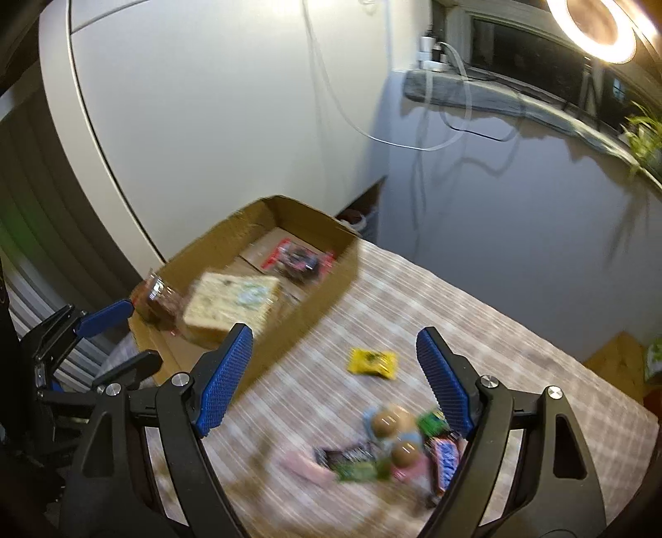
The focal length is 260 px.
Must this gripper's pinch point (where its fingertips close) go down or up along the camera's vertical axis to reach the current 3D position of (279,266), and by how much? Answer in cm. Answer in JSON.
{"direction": "up", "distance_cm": 2.9}

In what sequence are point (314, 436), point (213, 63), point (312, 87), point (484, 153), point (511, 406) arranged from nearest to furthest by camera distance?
point (511, 406)
point (314, 436)
point (213, 63)
point (312, 87)
point (484, 153)

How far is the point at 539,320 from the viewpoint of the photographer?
0.615 meters

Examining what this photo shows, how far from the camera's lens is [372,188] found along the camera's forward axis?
0.767 m

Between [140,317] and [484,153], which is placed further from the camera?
[484,153]

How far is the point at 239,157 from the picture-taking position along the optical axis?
340mm

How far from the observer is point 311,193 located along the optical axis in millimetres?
512

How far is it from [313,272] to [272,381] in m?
0.130

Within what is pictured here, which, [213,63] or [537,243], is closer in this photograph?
[213,63]

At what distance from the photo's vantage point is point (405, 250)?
0.886 meters

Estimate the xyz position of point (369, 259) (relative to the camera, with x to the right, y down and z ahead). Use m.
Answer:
(0.048, -0.002, 0.334)

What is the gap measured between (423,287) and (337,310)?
0.355ft

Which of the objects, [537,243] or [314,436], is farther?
[537,243]

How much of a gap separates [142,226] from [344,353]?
0.956 ft

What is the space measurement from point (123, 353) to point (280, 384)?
243 millimetres

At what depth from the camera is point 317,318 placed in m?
0.273

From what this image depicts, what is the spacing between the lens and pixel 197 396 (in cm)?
6.5

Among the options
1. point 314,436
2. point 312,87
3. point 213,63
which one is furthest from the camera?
point 312,87

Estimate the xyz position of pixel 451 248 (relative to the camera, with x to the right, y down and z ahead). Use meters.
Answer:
(0.371, -0.039, 0.737)

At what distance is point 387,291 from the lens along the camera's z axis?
0.297m

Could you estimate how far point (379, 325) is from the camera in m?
0.268

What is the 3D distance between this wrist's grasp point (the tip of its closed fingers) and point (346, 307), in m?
0.162

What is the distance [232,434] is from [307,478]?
0.276ft

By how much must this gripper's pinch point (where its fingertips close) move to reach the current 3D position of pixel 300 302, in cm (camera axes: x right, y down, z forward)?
(-3.0, 0.1, 9.5)

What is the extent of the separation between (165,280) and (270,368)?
175 mm

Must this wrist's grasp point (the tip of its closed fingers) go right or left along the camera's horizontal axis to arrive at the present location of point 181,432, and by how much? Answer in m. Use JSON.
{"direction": "left", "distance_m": 0.042}

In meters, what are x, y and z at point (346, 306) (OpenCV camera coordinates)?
(0.016, 0.053, 0.290)
